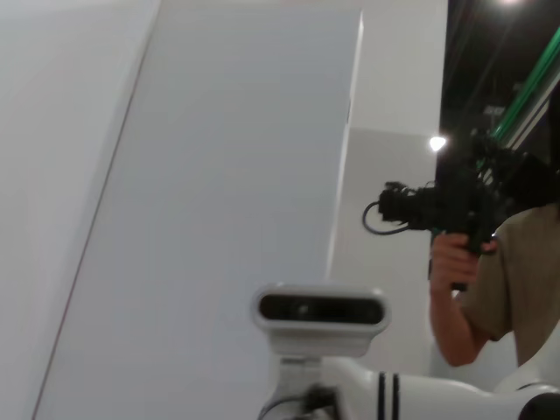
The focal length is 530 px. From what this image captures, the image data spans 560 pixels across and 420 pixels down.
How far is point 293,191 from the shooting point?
0.847 m

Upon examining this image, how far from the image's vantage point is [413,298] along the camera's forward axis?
1840 millimetres

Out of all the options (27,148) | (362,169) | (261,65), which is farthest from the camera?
(362,169)

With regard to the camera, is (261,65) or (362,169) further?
(362,169)

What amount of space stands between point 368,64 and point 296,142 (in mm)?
1527

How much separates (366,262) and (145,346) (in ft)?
4.114

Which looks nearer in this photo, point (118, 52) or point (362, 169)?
point (118, 52)

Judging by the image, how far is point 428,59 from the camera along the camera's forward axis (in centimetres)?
226.0

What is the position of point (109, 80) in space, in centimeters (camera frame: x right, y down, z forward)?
(-26.4, -21.1, 86.1)

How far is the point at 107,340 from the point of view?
2.533 feet

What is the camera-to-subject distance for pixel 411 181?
206.0 centimetres

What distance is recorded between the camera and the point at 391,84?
223.0 cm

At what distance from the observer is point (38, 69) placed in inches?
26.88

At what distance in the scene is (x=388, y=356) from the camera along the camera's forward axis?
5.764 feet

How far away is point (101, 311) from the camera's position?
789 millimetres

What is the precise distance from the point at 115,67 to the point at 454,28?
13.284ft

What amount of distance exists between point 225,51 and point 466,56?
13.495 ft

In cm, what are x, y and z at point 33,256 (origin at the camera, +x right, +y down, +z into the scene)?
(-31.2, 5.8, 69.8)

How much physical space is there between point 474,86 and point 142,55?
175.60 inches

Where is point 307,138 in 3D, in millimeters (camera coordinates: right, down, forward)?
(55, -122, 883)

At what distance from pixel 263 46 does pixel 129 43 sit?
9.14 inches

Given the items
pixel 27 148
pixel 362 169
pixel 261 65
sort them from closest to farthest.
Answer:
1. pixel 27 148
2. pixel 261 65
3. pixel 362 169
